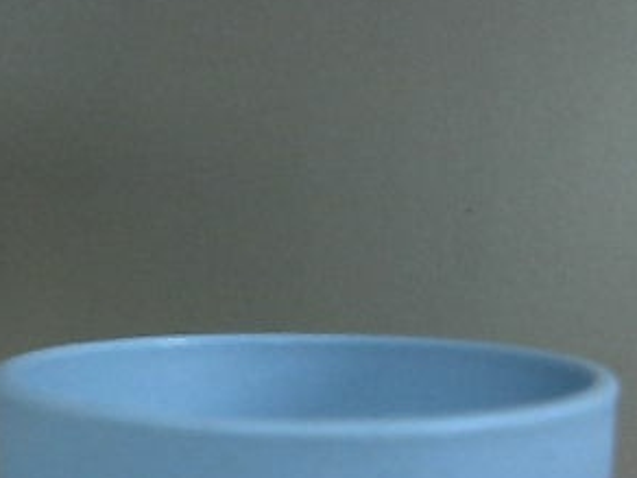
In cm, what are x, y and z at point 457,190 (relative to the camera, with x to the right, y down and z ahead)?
(2.8, -1.0, 21.6)

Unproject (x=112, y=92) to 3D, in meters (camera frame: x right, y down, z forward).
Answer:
(-0.040, -0.028, 0.197)

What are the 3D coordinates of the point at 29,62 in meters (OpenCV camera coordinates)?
(-0.055, -0.034, 0.193)

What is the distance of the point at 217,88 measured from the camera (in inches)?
8.00

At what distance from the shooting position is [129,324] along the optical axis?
0.642 feet

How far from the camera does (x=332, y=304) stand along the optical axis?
0.207 meters

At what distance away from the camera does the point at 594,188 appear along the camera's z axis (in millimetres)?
224

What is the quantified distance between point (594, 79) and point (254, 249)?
3.23 inches

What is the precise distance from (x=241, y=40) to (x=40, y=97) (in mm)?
41

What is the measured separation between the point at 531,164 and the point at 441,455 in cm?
8.5

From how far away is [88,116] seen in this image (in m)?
0.196

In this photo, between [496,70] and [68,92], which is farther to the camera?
[496,70]

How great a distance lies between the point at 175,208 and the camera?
19.9cm

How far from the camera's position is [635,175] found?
0.227 meters

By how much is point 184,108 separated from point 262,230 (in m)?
0.029

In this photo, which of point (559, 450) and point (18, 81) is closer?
point (18, 81)

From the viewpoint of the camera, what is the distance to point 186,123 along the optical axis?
0.660ft

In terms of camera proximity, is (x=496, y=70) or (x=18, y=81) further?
(x=496, y=70)

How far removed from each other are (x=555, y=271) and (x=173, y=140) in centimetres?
8.5

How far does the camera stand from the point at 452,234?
0.215 m
